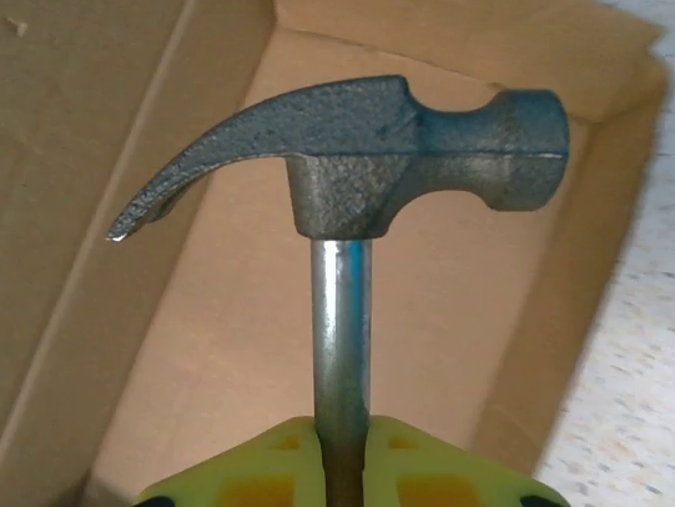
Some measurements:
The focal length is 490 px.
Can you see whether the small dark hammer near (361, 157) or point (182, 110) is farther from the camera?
Point (182, 110)
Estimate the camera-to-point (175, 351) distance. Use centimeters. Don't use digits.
Twenty-three centimetres
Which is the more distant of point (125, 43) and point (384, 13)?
Point (384, 13)
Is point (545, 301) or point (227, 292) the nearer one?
Point (545, 301)
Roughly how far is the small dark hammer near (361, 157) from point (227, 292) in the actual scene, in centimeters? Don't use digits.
Eighteen centimetres
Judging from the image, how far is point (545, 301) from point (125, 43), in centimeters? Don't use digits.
Nineteen centimetres
